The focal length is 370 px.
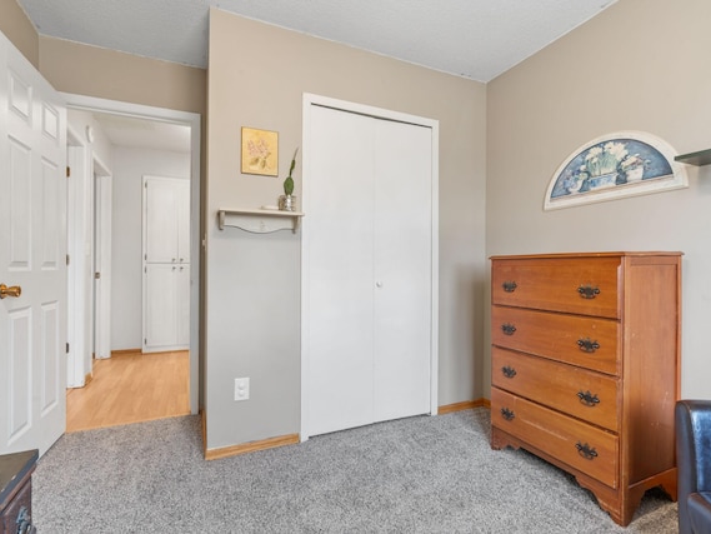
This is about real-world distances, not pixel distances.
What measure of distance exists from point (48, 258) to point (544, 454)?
2.80 metres

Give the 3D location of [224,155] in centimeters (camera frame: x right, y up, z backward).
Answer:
(-73, 61, -203)

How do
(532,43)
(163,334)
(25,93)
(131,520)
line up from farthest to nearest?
(163,334) > (532,43) > (25,93) > (131,520)

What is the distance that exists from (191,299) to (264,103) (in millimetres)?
1441

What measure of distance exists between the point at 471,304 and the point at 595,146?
4.16 feet

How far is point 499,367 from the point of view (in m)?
2.10

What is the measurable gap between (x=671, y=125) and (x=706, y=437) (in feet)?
4.45

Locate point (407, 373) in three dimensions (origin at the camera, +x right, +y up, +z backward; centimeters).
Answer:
(36, -73, -254)

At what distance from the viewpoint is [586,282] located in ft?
5.32

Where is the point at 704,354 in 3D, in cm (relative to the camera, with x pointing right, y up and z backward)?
(150, -38, -161)

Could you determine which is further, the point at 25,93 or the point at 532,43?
the point at 532,43

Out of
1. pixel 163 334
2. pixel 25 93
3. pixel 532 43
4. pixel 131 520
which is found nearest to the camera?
pixel 131 520

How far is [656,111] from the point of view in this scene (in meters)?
1.78

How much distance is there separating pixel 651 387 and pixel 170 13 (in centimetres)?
300

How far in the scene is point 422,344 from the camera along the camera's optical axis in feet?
8.48

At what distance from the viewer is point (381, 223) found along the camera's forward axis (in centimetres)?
245

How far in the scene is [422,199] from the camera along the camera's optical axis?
2.58 meters

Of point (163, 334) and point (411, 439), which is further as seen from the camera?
point (163, 334)

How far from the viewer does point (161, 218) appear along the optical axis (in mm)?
4416

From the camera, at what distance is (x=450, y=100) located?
8.78ft

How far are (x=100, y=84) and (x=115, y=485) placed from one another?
2.35 m

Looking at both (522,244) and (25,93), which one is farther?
(522,244)

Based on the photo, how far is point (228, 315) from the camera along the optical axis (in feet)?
6.67
